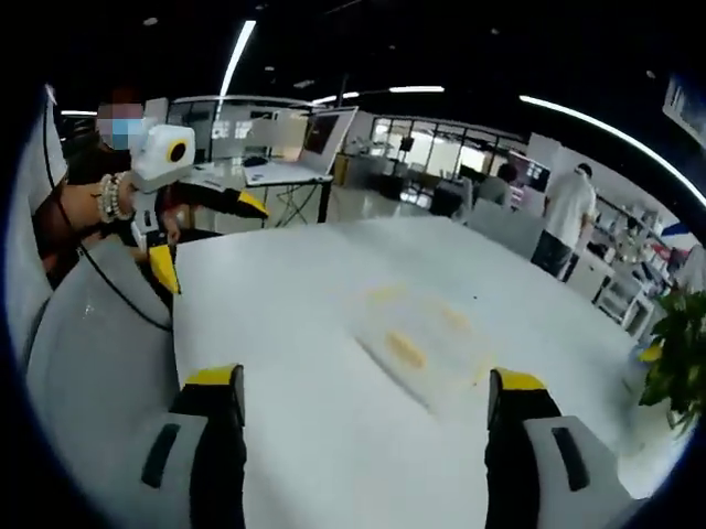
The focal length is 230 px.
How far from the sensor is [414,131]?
17.437ft

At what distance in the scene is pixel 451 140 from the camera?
16.271ft

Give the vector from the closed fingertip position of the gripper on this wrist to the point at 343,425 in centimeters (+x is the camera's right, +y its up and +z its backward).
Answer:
(-3.2, -11.8, -8.7)

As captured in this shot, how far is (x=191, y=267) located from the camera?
0.402 meters

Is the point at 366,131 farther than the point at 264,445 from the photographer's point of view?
Yes

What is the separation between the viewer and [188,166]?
20.4 centimetres

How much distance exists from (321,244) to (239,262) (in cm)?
22.2

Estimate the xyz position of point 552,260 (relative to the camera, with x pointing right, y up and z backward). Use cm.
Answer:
(186.8, 7.9, -174.1)

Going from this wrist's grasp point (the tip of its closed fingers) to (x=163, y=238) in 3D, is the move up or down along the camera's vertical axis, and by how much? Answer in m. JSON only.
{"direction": "up", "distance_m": 0.084}

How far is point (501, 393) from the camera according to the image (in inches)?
2.87

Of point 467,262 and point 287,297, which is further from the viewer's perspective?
point 467,262

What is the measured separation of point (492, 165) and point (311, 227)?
5.665 m

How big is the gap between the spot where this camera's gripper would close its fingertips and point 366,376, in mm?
177

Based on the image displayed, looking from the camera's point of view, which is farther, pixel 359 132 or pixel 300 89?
pixel 359 132

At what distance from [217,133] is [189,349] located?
5.349 metres

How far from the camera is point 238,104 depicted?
3656 millimetres

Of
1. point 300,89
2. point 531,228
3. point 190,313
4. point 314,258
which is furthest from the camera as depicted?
point 300,89

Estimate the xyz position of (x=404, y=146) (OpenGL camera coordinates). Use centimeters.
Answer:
(104.9, 305.5, -518.6)

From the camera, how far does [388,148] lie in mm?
5457

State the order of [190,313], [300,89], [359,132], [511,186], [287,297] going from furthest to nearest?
[359,132] → [300,89] → [511,186] → [287,297] → [190,313]

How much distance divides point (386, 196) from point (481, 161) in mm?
2583

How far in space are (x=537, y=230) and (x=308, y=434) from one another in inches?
56.36

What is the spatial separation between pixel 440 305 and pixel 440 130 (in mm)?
6118

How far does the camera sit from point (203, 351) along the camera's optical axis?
25.2cm

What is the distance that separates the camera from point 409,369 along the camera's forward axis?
30.2 centimetres

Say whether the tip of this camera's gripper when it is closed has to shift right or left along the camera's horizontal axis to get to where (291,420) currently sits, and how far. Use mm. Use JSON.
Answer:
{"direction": "left", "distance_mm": 88}

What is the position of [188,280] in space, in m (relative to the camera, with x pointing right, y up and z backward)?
(-0.341, -0.023, -0.366)
